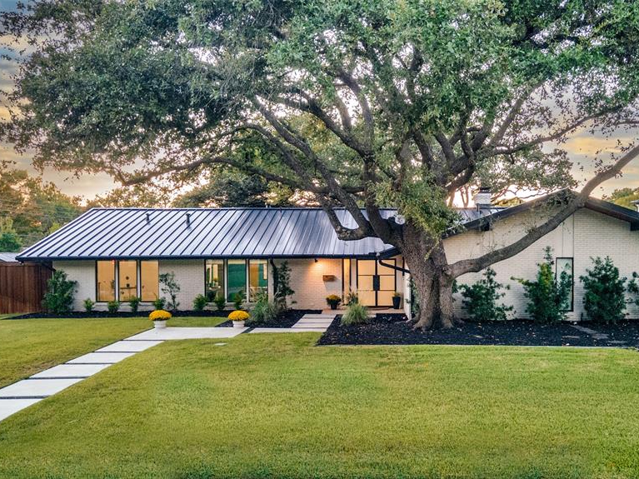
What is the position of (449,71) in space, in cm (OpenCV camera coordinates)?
(196, -252, 651)

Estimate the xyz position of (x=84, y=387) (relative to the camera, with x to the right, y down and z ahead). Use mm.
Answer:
(-3449, 2199, 6945)

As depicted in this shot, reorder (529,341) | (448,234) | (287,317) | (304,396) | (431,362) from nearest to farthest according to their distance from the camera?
1. (304,396)
2. (431,362)
3. (529,341)
4. (448,234)
5. (287,317)

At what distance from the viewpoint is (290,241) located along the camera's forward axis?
16.4 meters

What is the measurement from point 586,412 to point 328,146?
1422cm

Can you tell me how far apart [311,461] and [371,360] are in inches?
156

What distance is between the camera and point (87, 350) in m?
9.87

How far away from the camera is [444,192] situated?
9.72 meters

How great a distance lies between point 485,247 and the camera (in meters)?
12.2

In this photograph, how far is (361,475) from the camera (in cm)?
380

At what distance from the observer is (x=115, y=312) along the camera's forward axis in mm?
16292

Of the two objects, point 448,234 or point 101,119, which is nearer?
point 101,119

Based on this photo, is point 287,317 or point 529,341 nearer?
point 529,341

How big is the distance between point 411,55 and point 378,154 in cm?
217

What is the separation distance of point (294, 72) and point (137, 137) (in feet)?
10.5

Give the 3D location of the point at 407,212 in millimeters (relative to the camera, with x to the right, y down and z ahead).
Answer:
(1789, -551, 8791)

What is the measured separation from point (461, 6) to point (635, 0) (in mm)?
3222

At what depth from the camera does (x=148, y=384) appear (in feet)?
22.8

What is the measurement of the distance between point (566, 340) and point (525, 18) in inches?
264

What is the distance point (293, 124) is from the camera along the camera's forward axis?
42.7ft

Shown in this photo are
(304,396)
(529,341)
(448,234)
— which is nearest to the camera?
(304,396)

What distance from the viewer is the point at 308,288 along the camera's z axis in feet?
53.2

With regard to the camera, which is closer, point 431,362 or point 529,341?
point 431,362
